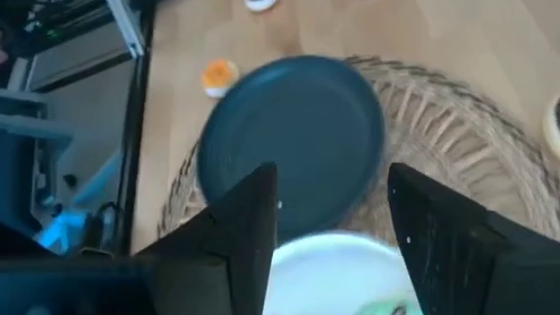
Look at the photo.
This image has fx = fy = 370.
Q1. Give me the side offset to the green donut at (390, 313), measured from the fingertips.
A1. About 0.053 m right.

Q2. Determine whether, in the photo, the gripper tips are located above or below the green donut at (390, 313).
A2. In the photo, the gripper tips are above the green donut at (390, 313).

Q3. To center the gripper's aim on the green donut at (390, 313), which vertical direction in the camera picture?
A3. Move the hand down.

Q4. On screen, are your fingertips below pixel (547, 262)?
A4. No.

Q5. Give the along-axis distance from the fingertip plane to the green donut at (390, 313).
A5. 0.093 m forward.

